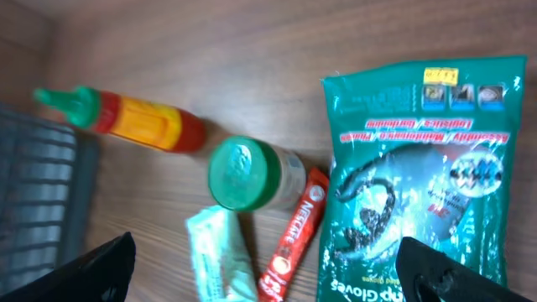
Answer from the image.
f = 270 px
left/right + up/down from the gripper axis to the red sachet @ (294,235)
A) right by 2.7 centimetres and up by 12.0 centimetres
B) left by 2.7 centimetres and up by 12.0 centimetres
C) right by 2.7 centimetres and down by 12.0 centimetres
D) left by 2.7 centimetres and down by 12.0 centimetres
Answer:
C
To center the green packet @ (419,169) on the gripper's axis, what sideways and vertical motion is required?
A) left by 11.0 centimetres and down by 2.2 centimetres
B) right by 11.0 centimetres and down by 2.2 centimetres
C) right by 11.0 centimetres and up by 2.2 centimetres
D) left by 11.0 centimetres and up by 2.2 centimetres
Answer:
B
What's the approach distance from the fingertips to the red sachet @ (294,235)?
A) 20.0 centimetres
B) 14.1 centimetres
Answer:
B
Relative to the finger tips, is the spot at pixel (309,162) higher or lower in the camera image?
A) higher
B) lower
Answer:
A
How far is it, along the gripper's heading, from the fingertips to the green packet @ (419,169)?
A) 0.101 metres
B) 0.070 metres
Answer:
A
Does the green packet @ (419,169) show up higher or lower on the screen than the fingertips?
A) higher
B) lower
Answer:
A
